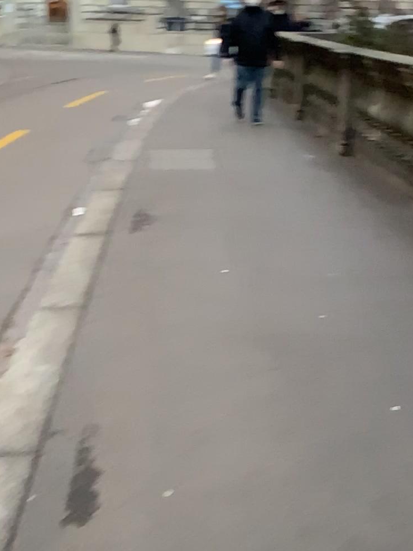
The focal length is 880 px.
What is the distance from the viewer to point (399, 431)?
312cm

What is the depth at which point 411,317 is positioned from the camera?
13.7 feet

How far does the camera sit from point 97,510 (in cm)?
270

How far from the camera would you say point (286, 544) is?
2.49m

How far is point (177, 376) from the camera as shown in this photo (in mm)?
3650

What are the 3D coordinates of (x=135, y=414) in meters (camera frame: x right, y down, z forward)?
(-0.26, 0.52, 3.33)

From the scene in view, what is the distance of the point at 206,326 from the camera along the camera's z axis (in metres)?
4.18

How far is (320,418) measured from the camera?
3.24 meters

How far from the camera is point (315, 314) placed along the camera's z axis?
4289 millimetres

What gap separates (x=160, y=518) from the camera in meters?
2.64

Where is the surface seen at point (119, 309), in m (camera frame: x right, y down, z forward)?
(-0.43, 0.17, 4.43)
